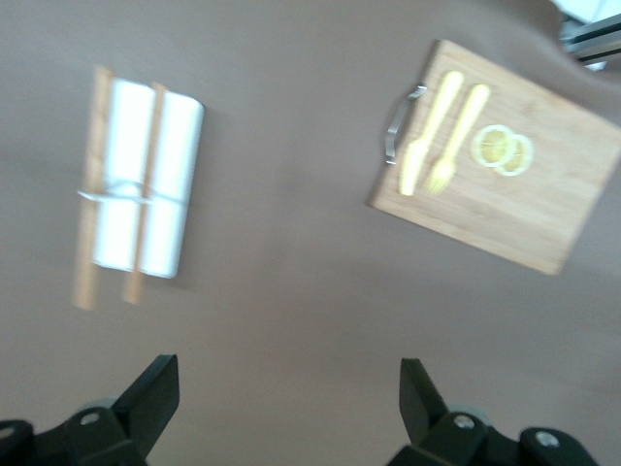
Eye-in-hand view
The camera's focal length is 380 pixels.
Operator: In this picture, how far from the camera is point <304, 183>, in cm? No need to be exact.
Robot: 53
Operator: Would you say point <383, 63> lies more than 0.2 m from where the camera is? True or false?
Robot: True
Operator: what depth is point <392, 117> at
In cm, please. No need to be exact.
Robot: 52
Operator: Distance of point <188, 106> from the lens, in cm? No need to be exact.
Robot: 47
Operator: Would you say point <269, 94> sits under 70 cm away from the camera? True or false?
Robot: True
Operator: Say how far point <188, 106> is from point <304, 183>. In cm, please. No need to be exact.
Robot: 18
